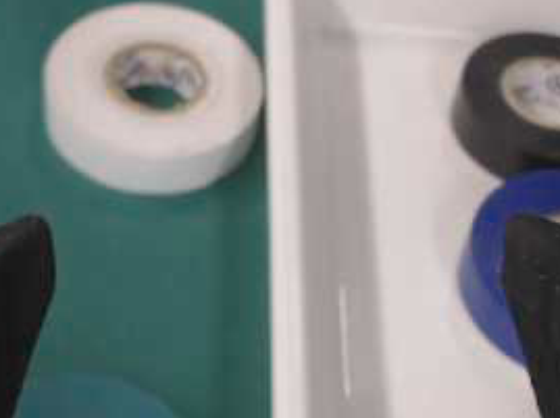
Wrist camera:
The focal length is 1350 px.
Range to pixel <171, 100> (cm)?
approximately 48.9cm
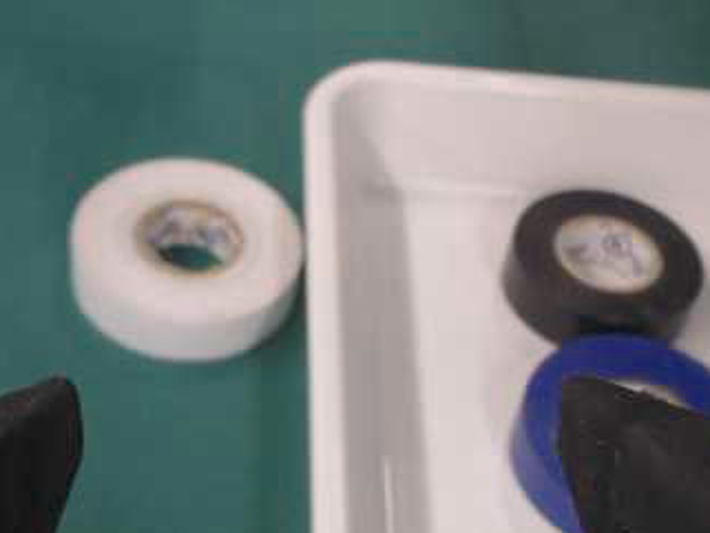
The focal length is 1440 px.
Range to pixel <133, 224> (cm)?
approximately 46.9cm
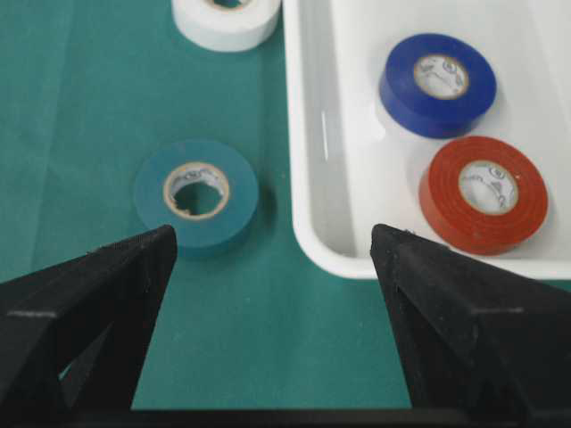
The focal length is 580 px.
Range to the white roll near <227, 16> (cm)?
approximately 38.8cm
